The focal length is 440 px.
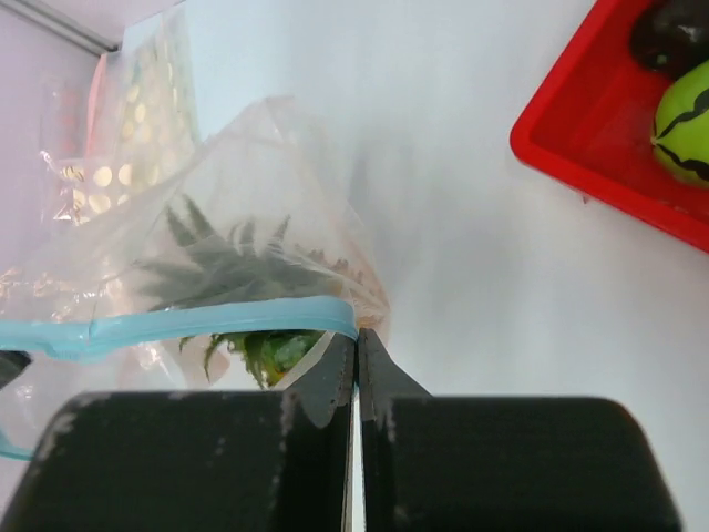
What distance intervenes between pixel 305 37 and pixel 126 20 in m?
0.398

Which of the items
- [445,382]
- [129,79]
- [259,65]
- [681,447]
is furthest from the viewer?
[129,79]

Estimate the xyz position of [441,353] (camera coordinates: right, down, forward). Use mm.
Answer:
(69, 92, 398)

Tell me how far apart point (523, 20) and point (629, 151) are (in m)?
0.160

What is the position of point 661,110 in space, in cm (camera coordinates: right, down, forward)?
(18.6, -8.9, 27.4)

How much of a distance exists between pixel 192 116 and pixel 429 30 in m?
0.351

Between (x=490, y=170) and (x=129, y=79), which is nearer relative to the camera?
(x=490, y=170)

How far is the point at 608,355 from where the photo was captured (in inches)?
13.18

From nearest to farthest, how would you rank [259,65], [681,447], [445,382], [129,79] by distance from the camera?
[681,447], [445,382], [259,65], [129,79]

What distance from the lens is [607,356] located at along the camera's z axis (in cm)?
33.5

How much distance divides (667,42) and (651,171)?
0.084 metres

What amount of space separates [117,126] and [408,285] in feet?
1.844

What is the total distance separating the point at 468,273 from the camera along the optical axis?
39.5cm

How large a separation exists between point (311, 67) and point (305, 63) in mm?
12

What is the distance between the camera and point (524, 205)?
1.241 ft

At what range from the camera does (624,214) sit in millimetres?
340

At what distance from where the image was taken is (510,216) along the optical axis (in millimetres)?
383

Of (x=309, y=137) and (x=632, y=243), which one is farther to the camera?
(x=309, y=137)

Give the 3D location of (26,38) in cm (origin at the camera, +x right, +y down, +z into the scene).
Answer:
(-53.6, -33.2, 67.3)

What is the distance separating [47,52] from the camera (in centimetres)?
69.8

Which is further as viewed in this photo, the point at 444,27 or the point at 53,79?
the point at 53,79

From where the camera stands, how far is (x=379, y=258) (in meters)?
0.439

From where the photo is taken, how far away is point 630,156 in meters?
0.321
